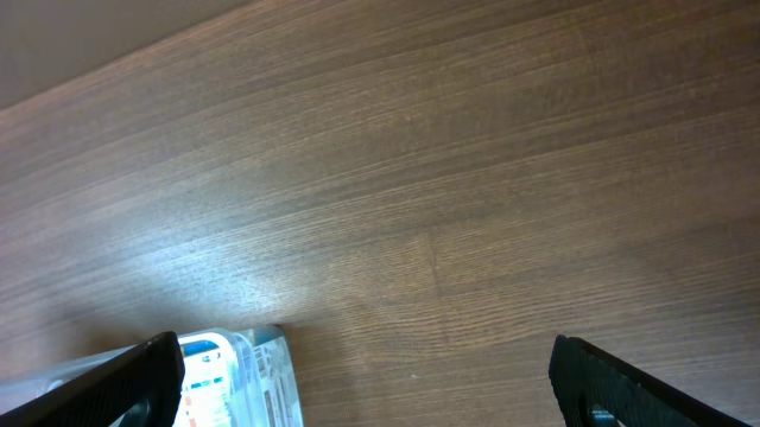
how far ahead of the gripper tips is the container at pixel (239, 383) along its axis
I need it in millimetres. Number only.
124
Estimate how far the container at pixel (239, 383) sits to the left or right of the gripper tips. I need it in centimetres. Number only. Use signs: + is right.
-9.8
